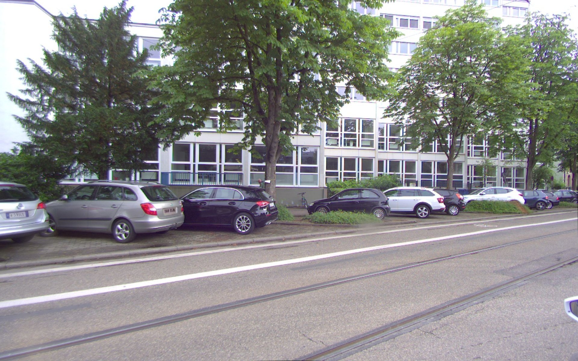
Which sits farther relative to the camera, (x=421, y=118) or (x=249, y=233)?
(x=421, y=118)

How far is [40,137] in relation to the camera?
10881 millimetres

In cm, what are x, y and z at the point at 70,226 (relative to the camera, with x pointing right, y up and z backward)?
(-584, -112, -784)

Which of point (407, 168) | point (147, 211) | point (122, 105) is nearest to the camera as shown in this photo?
point (147, 211)

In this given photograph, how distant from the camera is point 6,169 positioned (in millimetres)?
11529

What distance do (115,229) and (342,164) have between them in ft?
96.6

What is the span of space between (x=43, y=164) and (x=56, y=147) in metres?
1.53

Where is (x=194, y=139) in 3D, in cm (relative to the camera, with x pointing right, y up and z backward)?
(-679, 294, -2074)

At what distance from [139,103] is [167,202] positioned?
6.24 meters

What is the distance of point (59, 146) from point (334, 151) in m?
22.4

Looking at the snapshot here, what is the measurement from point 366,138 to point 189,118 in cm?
2104

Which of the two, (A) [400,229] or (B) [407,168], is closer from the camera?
(A) [400,229]

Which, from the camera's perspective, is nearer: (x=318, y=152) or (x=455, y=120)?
(x=455, y=120)

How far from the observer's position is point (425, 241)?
781cm

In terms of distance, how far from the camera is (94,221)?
7.57 meters

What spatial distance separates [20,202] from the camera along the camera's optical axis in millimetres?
6562

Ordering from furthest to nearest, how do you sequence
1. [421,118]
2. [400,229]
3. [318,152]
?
[318,152], [421,118], [400,229]

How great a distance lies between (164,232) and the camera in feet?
28.5

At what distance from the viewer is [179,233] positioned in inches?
336

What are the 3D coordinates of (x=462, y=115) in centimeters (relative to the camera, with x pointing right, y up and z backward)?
(996, 375, -1724)

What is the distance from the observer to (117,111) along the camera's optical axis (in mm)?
12555

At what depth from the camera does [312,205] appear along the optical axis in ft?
45.0

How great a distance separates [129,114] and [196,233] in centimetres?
626
